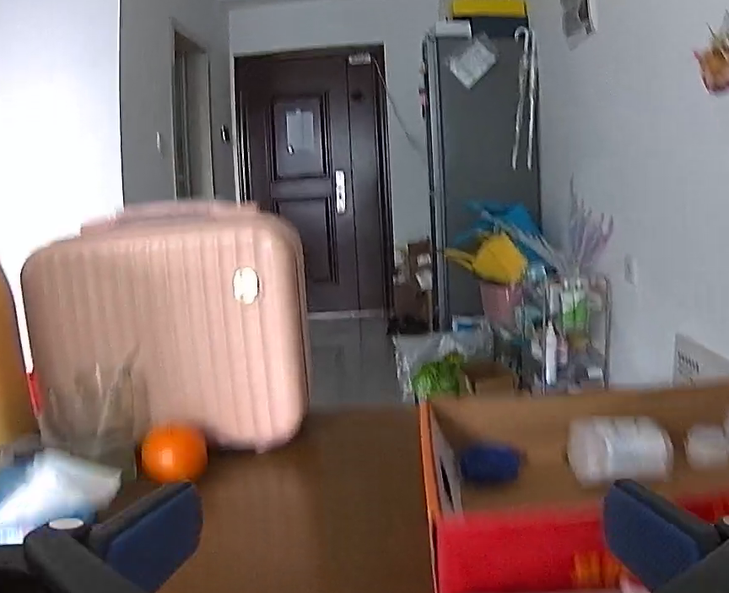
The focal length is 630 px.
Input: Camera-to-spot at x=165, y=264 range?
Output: 0.59 meters
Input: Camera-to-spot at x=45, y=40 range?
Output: 2.55 meters
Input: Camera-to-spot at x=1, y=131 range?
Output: 2.61 meters
